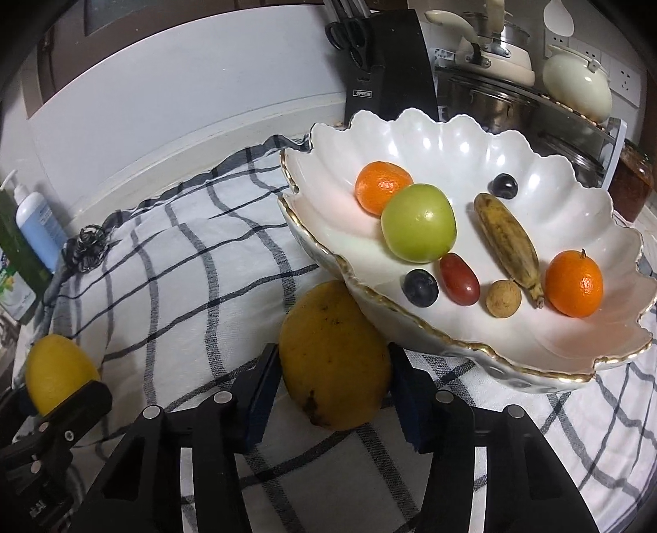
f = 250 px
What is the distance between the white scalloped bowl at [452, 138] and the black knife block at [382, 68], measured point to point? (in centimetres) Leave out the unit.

16.7

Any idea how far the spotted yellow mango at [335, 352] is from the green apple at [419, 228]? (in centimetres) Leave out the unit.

8.1

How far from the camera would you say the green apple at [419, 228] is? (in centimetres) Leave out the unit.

13.2

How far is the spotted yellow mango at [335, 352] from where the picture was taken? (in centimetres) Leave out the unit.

9.4

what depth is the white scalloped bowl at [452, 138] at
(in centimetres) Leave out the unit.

22.6

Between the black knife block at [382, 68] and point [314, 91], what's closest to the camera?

black knife block at [382, 68]

